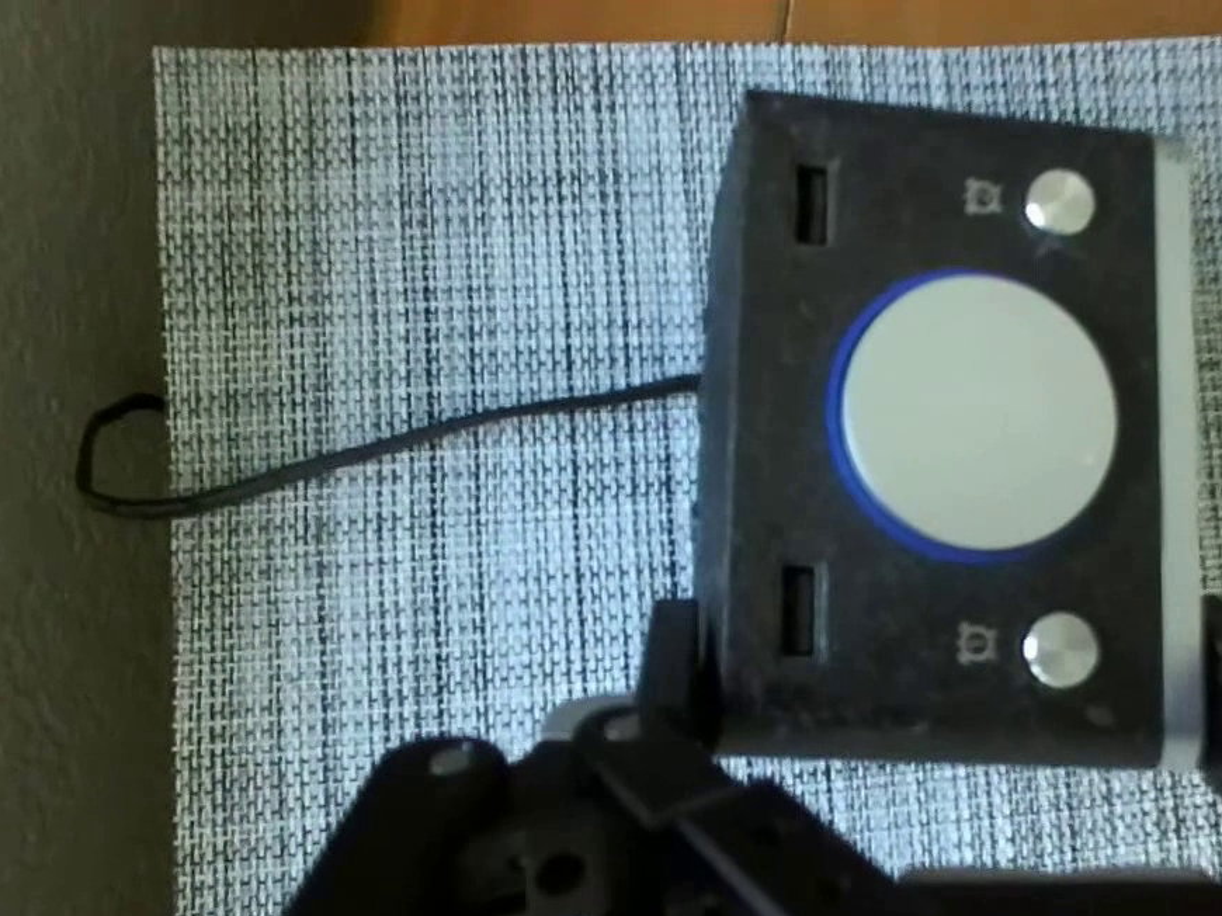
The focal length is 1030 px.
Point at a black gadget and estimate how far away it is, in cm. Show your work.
Location: (906, 606)
Edge pixels: (944, 761), (967, 114)
Size in pixels = √((967 − 944)² + (761 − 114)²) = 647 px
Real size ≈ 9.5 cm
Depth = focal length × real size / size in pixels = 1030 × 9.5 / 647 = 15.1 cm
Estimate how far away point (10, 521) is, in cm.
24.4
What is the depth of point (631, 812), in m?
0.11
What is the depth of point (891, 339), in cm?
14.8
